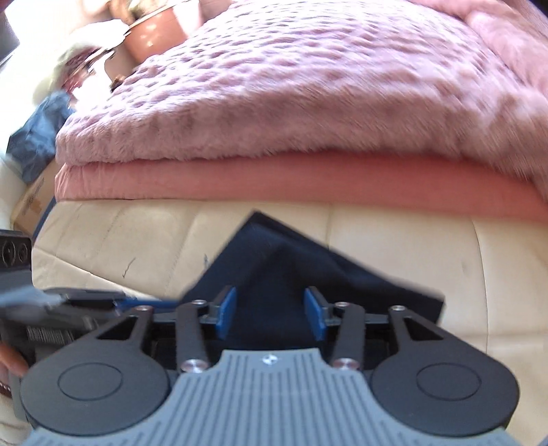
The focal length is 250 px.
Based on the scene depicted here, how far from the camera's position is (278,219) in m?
0.351

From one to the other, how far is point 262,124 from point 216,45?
65.2 cm

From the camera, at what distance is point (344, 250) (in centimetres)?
30.0

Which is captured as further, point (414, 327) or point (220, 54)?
point (220, 54)

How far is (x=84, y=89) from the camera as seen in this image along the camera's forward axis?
1.306m

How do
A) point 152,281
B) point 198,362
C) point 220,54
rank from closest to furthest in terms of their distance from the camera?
1. point 198,362
2. point 152,281
3. point 220,54

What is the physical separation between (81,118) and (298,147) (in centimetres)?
64.6

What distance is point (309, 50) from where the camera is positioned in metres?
0.432

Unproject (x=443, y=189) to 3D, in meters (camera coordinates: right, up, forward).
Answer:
(0.229, 0.057, 0.283)

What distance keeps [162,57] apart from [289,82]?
0.853 metres

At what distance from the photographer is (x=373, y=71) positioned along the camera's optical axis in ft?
0.987

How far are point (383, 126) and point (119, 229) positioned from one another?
480 mm

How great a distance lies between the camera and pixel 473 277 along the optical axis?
217 mm

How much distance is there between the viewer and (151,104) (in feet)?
1.352

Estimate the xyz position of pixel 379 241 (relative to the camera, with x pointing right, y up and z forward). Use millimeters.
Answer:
(132, -11, 293)

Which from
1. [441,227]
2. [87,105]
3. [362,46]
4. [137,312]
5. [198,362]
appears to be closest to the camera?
[198,362]

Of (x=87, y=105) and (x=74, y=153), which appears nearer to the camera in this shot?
(x=74, y=153)

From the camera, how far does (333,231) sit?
0.319m

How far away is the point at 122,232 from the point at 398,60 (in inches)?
23.29

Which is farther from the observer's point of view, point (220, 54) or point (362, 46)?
point (220, 54)

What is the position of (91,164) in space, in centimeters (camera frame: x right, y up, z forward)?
(-47.7, 18.0, 54.1)

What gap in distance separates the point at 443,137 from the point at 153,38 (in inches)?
86.31

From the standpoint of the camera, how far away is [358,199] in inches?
12.72
